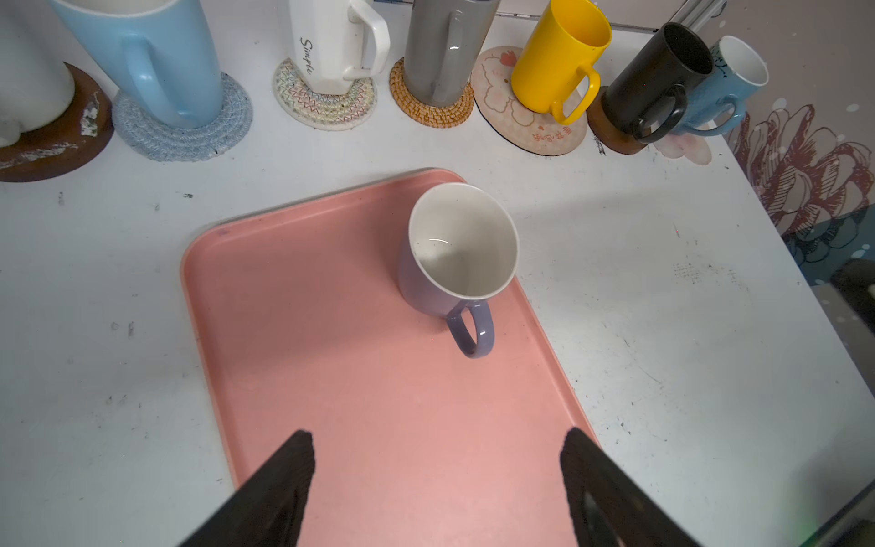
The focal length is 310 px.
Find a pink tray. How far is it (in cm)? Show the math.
Location: (439, 431)
Edges: (221, 431), (549, 344)
Size in the image = sqrt((549 - 221)^2 + (431 - 344)^2) = 339 px
Physical size: about 27.9 cm
Distance = focal length * physical size / size in the image = 310 * 27.9 / 339 = 25.5 cm
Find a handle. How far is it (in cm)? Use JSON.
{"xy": [478, 348], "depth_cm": 22.7}
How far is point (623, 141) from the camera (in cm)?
44.0
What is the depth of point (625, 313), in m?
0.355
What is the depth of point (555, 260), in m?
0.353
